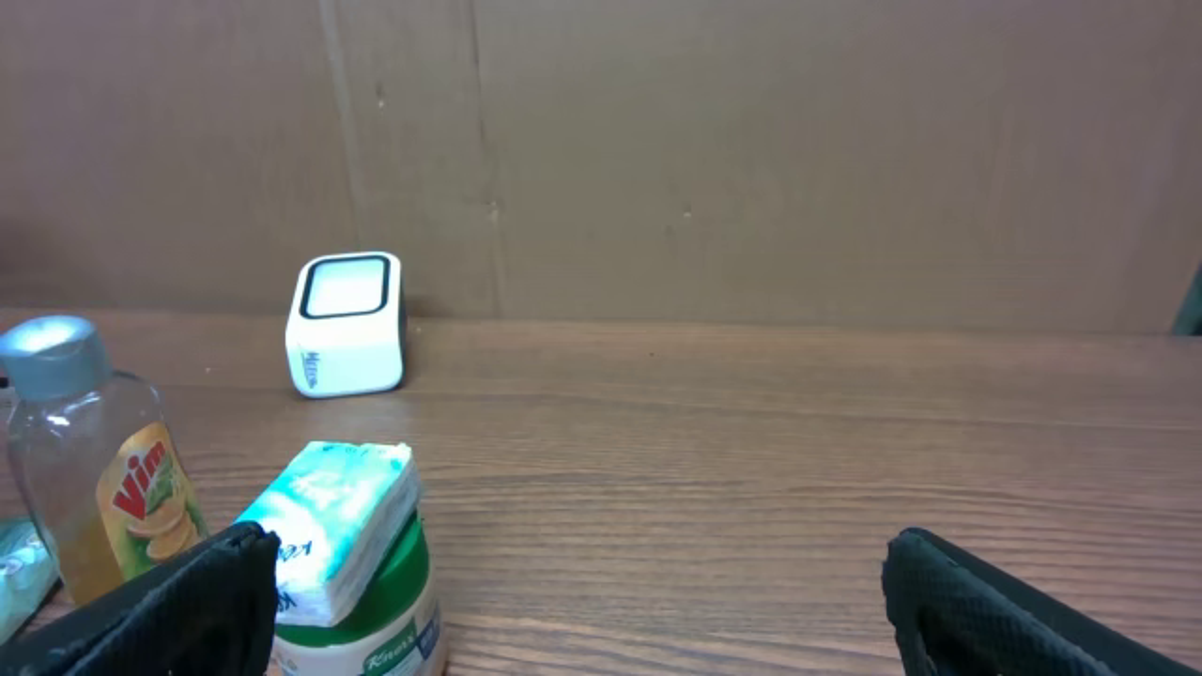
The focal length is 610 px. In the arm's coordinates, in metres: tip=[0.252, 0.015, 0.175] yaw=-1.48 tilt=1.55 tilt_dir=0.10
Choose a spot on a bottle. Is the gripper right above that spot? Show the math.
Bottle: at (98, 470)
Going straight down, the gripper lands: below the image
Error right in the image ≈ -0.210 m
Error up in the image ≈ 0.130 m
Image right, in the arm's axes = (cos(yaw), sin(yaw)) = (cos(-1.48), sin(-1.48)) = (0.091, -0.996)
Image up, in the arm's axes = (-sin(yaw), cos(yaw)) = (0.996, 0.091)
Move = error right × image right + error up × image up = -0.210 × (0.091, -0.996) + 0.130 × (0.996, 0.091) = (0.110, 0.221) m
Goal = tip + move = (0.252, 0.015) + (0.110, 0.221) = (0.362, 0.236) m
Distance to move = √(0.110² + 0.221²) = 0.247 m
Lined up (within 0.02 m)? 0.247 ≥ 0.02, so no
